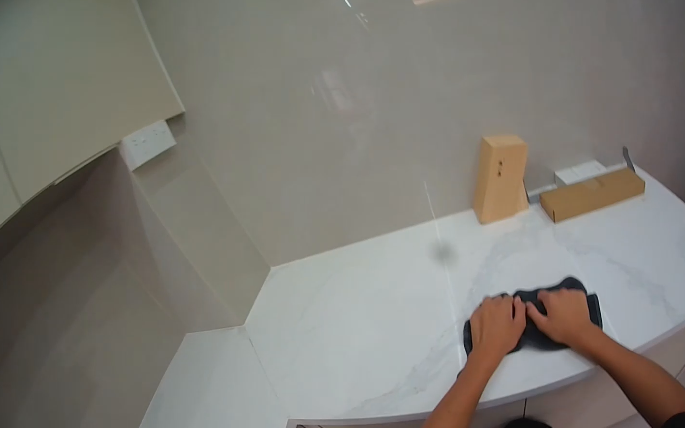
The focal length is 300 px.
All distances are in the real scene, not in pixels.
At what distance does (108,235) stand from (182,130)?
1.398ft

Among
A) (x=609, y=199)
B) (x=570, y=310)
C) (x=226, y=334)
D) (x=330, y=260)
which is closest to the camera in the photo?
(x=570, y=310)

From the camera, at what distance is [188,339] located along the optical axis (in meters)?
0.894

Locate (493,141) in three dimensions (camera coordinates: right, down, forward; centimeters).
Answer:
(37.5, -19.0, 66.7)

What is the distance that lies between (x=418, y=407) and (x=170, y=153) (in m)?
0.869

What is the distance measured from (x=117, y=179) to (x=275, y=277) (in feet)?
2.084

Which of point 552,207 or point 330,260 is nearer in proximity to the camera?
point 552,207

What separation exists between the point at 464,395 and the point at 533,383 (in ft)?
0.410

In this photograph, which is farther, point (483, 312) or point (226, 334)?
point (226, 334)

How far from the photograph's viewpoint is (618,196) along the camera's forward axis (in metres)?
0.522

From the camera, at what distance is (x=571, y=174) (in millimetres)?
684

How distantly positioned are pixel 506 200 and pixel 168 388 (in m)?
1.134

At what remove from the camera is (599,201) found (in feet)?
1.805

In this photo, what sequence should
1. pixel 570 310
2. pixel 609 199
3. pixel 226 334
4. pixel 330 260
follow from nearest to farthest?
pixel 570 310, pixel 609 199, pixel 226 334, pixel 330 260

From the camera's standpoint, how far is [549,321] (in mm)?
391

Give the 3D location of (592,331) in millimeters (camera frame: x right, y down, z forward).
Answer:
(403, 181, 325)

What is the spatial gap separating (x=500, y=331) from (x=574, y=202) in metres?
0.447

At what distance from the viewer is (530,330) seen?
16.42 inches

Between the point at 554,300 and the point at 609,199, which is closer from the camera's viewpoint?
the point at 554,300

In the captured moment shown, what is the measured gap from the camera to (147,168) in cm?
67.9

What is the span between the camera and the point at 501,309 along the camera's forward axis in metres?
0.445

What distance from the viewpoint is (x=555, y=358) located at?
0.352 metres

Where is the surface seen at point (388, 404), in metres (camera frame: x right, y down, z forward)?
(0.079, 0.336, 0.445)
